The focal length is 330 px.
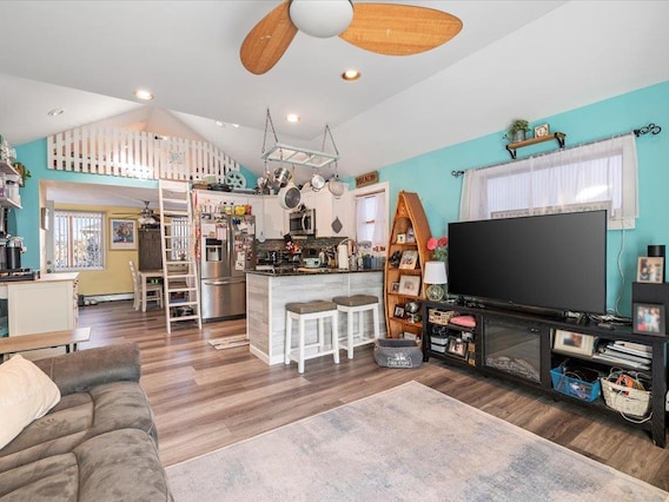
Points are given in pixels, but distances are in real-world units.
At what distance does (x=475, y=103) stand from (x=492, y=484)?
123 inches

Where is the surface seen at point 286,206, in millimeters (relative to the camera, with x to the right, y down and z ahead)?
(-530, -489, 3610)

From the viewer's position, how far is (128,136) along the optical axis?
5852mm

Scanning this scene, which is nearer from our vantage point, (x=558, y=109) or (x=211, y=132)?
(x=558, y=109)

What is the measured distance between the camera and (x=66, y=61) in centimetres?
260

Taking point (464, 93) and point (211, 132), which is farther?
point (211, 132)

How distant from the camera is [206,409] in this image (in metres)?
2.56

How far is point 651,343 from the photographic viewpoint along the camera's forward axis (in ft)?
6.96

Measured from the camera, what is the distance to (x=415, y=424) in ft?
7.70

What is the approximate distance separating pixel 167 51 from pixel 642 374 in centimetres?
410

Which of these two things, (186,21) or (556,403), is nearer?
(186,21)

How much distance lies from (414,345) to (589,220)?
1990 millimetres

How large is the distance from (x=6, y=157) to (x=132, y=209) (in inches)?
199

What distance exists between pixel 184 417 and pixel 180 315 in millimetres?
3863

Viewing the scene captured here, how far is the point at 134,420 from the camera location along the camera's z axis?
4.95 ft

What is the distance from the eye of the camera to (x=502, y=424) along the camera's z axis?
2.35 meters

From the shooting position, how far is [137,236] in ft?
27.0

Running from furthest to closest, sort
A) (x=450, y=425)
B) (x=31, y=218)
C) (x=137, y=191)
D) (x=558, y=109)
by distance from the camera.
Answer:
(x=137, y=191) → (x=31, y=218) → (x=558, y=109) → (x=450, y=425)

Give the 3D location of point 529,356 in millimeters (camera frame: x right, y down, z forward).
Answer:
(1675, 906, 2847)

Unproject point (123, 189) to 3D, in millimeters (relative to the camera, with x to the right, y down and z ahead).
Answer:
(-3985, -1166, 6086)

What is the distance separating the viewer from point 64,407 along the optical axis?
1677 mm

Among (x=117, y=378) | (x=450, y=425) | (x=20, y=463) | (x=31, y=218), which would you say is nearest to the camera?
(x=20, y=463)

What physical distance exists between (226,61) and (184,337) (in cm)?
368
